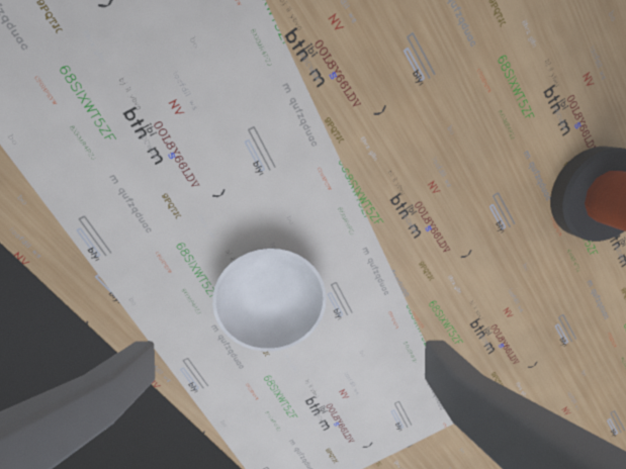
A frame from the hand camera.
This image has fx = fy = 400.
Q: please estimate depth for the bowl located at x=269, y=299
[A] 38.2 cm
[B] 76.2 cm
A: [A] 38.2 cm
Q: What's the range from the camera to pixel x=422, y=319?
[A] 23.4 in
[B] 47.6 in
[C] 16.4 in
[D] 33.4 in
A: [C] 16.4 in
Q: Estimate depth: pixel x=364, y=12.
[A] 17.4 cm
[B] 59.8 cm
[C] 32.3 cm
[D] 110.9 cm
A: [C] 32.3 cm
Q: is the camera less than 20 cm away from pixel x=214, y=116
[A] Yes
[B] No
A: [B] No
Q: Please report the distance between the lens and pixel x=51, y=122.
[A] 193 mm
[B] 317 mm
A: [B] 317 mm
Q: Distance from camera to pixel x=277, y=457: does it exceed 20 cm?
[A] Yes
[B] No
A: [A] Yes
